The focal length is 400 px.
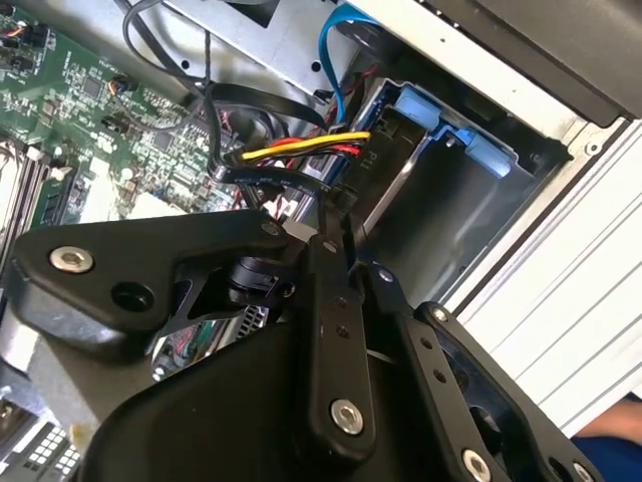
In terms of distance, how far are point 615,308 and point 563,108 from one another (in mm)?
300

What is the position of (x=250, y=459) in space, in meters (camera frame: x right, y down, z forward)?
(-0.011, 0.033, 0.059)

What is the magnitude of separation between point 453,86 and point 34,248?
0.443 feet

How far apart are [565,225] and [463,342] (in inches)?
10.63

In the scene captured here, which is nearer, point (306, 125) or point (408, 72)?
point (408, 72)

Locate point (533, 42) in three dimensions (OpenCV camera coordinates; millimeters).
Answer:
(65, -61, 120)

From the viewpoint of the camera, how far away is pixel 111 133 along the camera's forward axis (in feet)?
0.968

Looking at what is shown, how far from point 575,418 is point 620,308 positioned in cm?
13.2

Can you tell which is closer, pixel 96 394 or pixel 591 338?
pixel 96 394

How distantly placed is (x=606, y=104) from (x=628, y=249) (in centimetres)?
25.9

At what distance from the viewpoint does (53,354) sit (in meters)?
0.064

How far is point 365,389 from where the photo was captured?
7.1cm

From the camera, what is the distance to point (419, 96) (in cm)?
14.2

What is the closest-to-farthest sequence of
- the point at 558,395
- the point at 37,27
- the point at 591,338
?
the point at 37,27, the point at 591,338, the point at 558,395

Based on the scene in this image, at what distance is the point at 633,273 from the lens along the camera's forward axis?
33.0 cm

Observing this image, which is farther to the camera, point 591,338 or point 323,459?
point 591,338

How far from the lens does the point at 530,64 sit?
123mm

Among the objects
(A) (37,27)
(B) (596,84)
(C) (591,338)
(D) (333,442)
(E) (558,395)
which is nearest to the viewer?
(D) (333,442)

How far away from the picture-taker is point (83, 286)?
0.066 meters

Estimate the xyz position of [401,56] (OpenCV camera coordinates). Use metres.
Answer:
(0.030, -0.067, 0.143)

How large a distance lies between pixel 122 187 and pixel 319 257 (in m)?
0.260

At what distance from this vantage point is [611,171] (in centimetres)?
29.9

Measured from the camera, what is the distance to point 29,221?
303 mm
